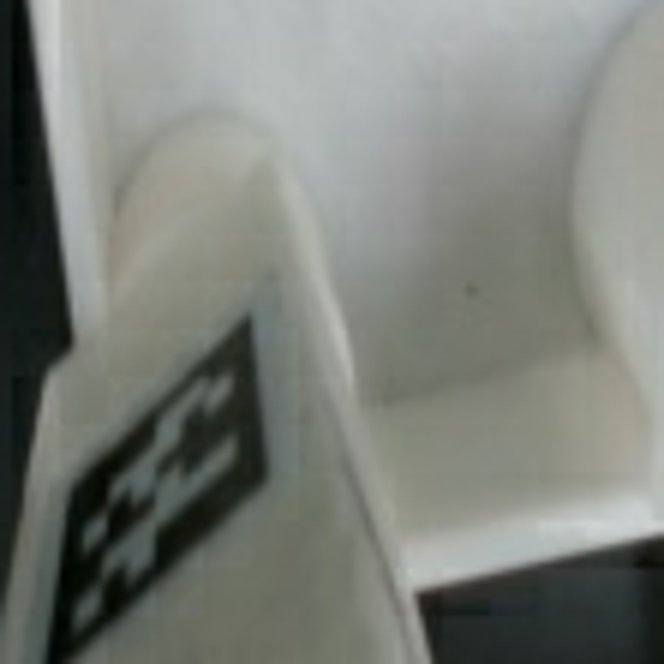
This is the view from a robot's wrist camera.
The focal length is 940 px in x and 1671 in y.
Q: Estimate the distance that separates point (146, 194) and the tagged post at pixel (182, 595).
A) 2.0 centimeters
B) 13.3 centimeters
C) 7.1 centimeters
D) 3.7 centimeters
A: C)
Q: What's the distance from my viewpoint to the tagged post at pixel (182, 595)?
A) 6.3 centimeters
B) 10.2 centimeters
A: A)
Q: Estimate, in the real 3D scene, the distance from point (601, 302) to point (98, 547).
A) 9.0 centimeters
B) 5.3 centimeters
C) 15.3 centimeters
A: A)
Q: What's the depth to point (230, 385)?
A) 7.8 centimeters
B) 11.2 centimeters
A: A)
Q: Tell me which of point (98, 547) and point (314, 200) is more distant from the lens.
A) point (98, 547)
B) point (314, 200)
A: B)
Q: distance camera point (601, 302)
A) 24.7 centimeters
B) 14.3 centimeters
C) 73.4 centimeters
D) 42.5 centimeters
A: B)
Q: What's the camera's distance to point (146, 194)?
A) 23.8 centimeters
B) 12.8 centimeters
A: B)
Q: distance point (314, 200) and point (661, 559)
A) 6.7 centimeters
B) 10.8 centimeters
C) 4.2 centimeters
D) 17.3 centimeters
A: A)
